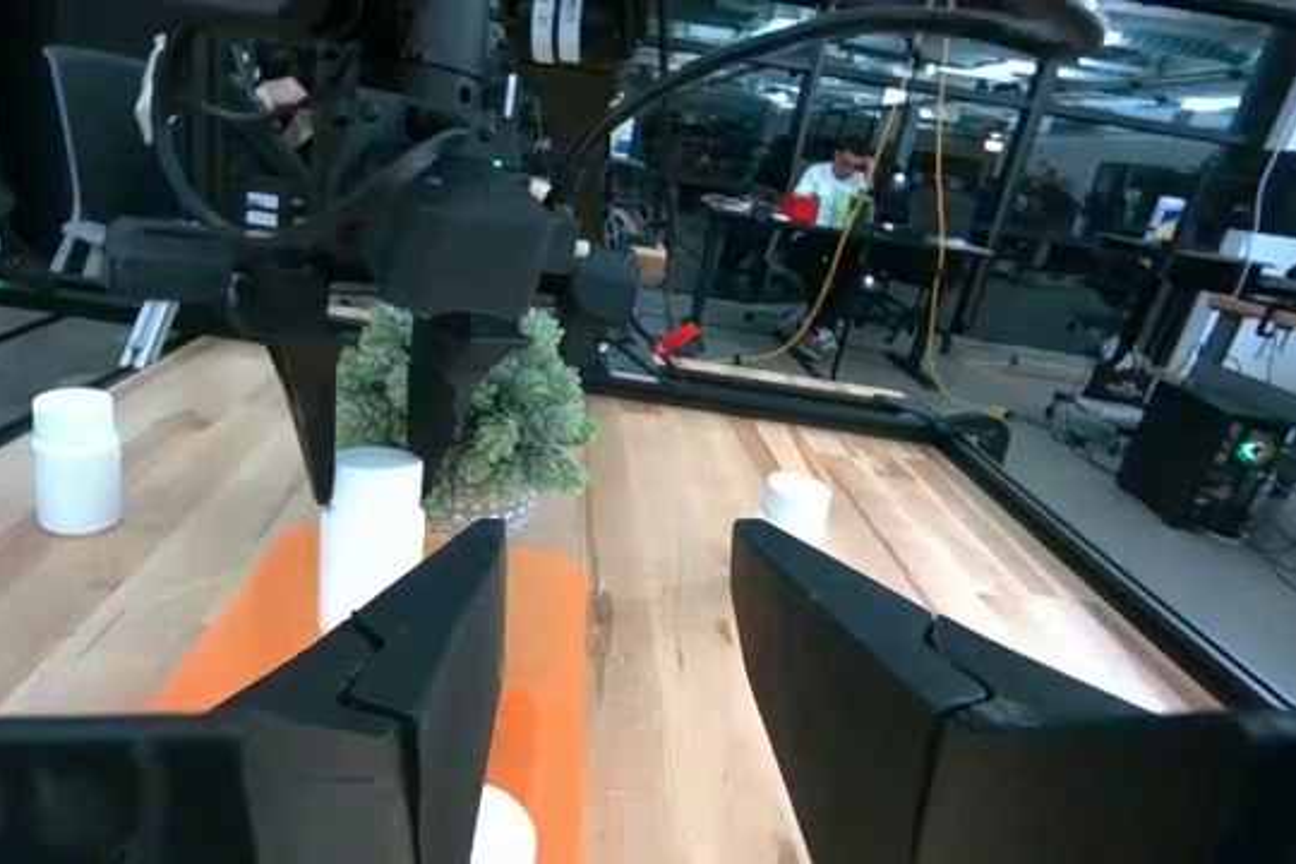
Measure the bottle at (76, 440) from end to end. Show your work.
Physical span ~ 7.6 cm
Edges: (76, 390), (76, 534)
Span in the image = 534 - 390 = 144 px
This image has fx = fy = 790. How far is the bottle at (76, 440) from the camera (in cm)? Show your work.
Distance from the camera = focal length * physical span / span in the image = 790 * 7.6 / 144 = 41.7 cm
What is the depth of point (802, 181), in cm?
371.3
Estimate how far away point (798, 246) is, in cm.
401.4
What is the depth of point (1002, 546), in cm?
57.6
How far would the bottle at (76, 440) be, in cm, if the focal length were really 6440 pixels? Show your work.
Distance from the camera = focal length * physical span / span in the image = 6440 * 7.6 / 144 = 339.9 cm
